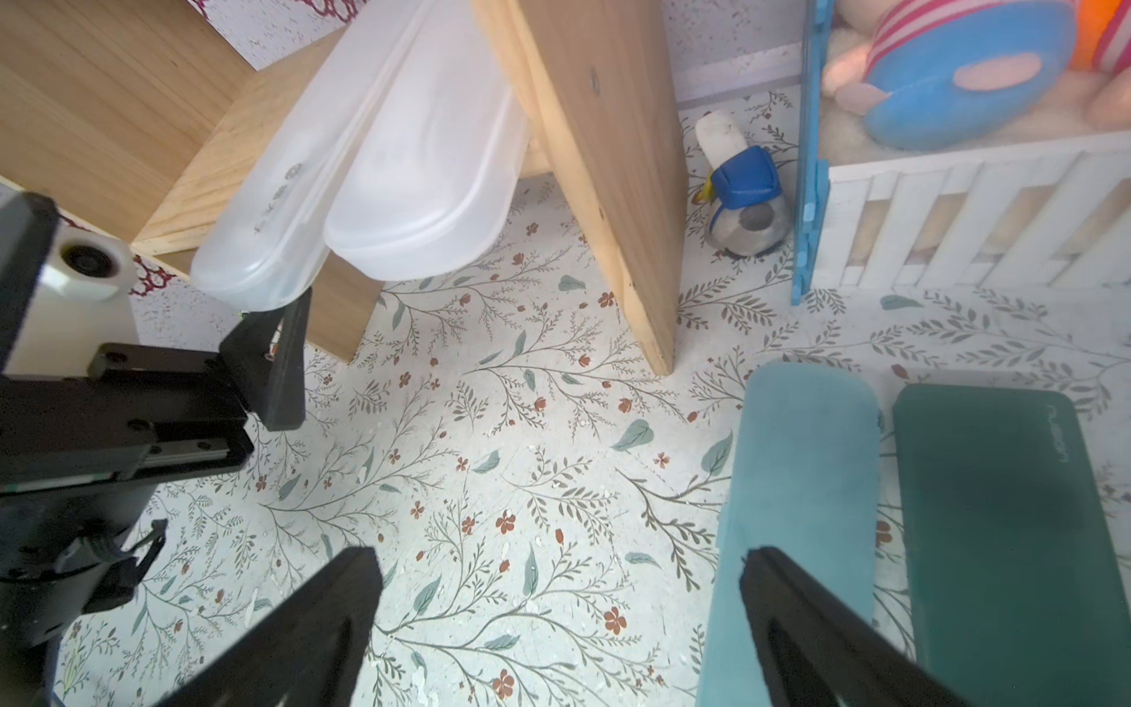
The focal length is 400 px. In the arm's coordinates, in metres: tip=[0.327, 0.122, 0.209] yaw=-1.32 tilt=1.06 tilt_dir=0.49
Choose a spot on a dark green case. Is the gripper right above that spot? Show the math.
Dark green case: at (1019, 602)
Where the gripper would land: (683, 593)
Gap right in the image ≈ 0.153 m
Gap up in the image ≈ -0.003 m
Image right, in the arm's axes = (cos(yaw), sin(yaw)) = (cos(-1.32), sin(-1.32)) = (0.248, -0.969)
Image up, in the arm's axes = (-sin(yaw), cos(yaw)) = (0.969, 0.248)
Move = gap right * image right + gap up * image up = 0.153 * (0.248, -0.969) + (-0.003) * (0.969, 0.248) = (0.035, -0.149) m
New position = tip + move = (0.327, 0.122) + (0.035, -0.149) = (0.362, -0.027) m
Distance to move = sqrt(0.035^2 + (-0.149)^2) = 0.153 m
Lined up (within 0.02 m)? 0.153 >= 0.02, so no
